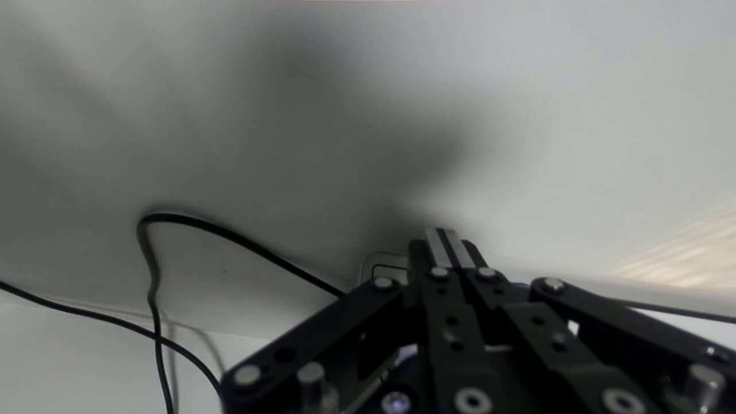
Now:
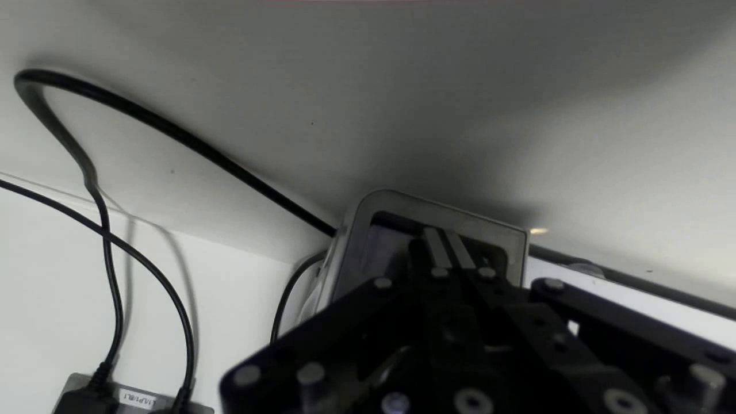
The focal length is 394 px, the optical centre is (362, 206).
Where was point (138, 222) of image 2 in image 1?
[178, 328]
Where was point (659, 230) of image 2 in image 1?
[549, 250]
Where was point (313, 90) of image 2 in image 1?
[326, 200]
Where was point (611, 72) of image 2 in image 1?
[472, 170]
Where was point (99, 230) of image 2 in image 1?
[152, 336]
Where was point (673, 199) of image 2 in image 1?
[542, 228]
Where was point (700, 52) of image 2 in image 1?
[502, 157]
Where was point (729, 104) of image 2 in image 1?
[530, 176]
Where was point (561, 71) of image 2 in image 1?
[449, 172]
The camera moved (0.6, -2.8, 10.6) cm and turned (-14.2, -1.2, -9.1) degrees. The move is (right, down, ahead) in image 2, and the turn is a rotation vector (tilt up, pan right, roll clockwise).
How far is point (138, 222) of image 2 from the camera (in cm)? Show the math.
Same point in image 1: (178, 328)
Lens distortion: small
Corrected for the turn = (178, 328) rotated by (14.2, 1.2, 9.1) degrees = (186, 198)
Disparity in x = 186 − 138 = 48 px
Pixels from centre = 186 − 362 = -176 px
Depth = (focal length × move right − pixels from centre × move ahead) / disparity = (394 × 0.6 − (-176) × 10.6) / 48 = (236.4 − (-1865.6)) / 48 = 2102 / 48 = 43.8 cm
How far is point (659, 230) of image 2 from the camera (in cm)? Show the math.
Same point in image 1: (549, 250)
Lens distortion: small
Corrected for the turn = (549, 250) rotated by (14.2, 1.2, 9.1) degrees = (556, 182)
Disparity in x = 556 − 659 = -103 px
Pixels from centre = 556 − 362 = 194 px
Depth = (focal length × move right − pixels from centre × move ahead) / disparity = (394 × 0.6 − 194 × 10.6) / (-103) = (236.4 − 2056.4) / (-103) = -1820 / (-103) = 17.7 cm
